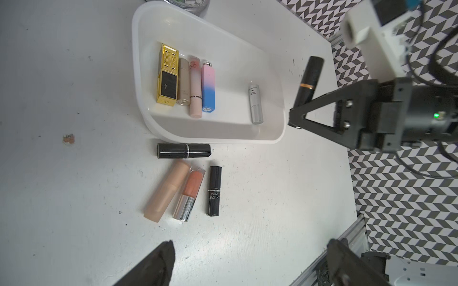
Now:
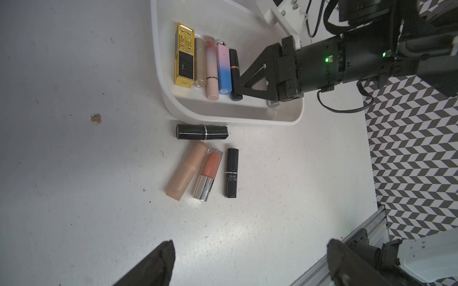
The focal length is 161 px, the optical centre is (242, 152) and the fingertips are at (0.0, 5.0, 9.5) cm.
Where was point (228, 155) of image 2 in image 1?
[211, 173]
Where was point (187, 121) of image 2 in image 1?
[169, 141]
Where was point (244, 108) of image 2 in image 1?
[228, 125]
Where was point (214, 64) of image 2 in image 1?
[198, 84]
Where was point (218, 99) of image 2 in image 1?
[201, 117]
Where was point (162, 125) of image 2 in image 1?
[142, 144]
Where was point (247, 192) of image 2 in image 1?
[230, 209]
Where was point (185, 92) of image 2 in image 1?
[167, 111]
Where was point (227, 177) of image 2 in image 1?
[210, 195]
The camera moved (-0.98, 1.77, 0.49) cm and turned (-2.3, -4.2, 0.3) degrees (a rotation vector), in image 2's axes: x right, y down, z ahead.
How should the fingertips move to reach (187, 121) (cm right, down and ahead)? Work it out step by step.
In image 1: (169, 141)
Lens distortion: small, but non-square pixels can throw off triangulation
Depth ≈ 23.3 cm
Right of the camera ≈ -7.9 cm
Down from the camera ≈ -4.2 cm
Offset = (right, down, depth) - fingertips = (-7.9, -4.2, 23.3) - (0.0, 5.0, 9.5) = (-7.9, -9.2, 13.8) cm
Between the fingers? no
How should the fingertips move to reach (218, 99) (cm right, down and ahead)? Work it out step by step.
In image 1: (201, 117)
Lens distortion: small, but non-square pixels can throw off triangulation
Depth ≈ 28.6 cm
Right of the camera ≈ -4.1 cm
Down from the camera ≈ -8.9 cm
Offset = (right, down, depth) - fingertips = (-4.1, -8.9, 28.6) - (0.0, 5.0, 9.5) = (-4.1, -13.9, 19.1) cm
Between the fingers? no
